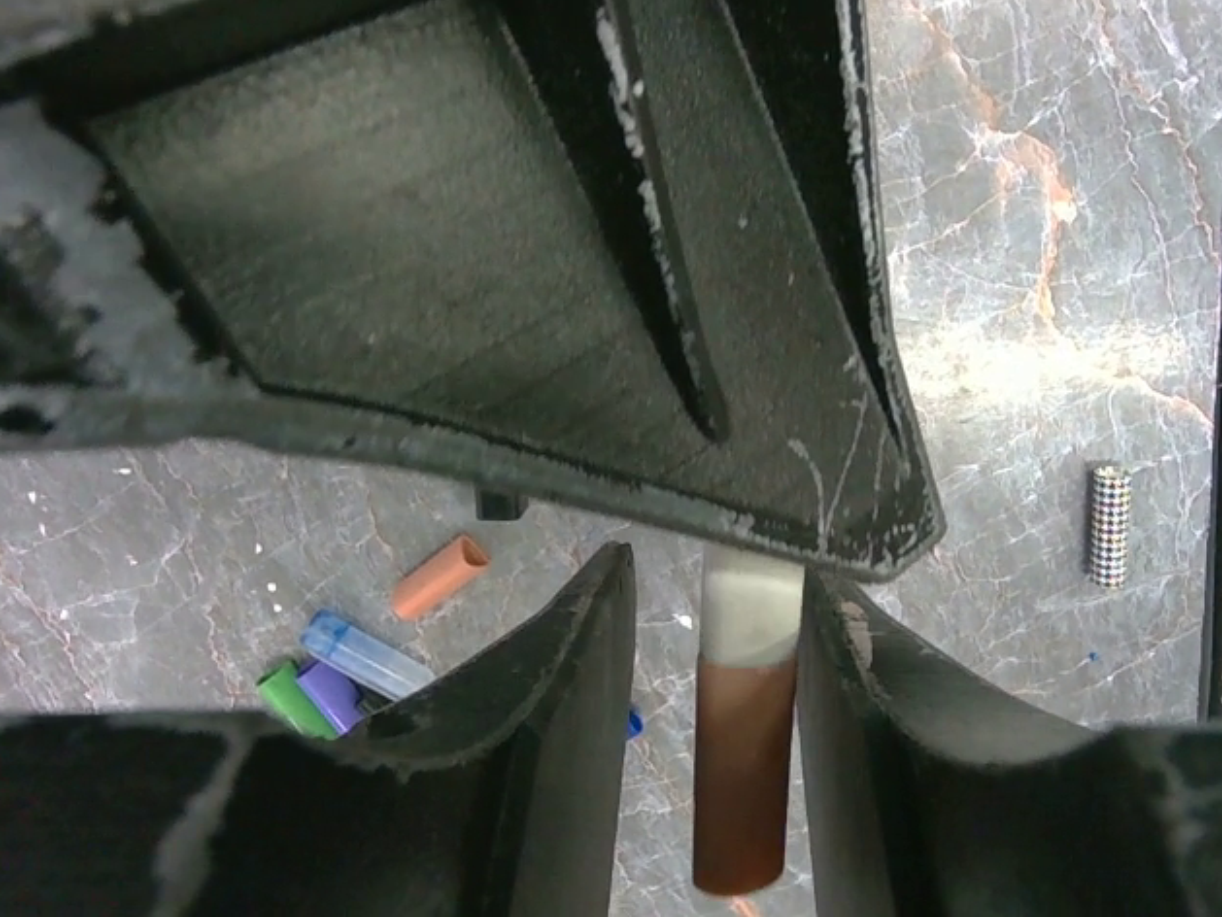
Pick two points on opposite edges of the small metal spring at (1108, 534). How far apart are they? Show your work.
Real size ≈ 3.7 cm
Opposite edges: (1107, 587), (1111, 465)
Size in the image = sqrt((1111 - 1107)^2 + (587 - 465)^2) = 122 px
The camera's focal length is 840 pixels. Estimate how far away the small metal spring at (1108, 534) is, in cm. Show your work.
Depth = focal length * real size / size in the image = 840 * 3.7 / 122 = 25.5 cm
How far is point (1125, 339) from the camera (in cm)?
23.3
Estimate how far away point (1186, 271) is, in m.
0.23
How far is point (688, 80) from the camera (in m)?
0.08
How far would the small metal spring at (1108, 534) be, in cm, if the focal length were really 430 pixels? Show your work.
Depth = focal length * real size / size in the image = 430 * 3.7 / 122 = 13.0 cm
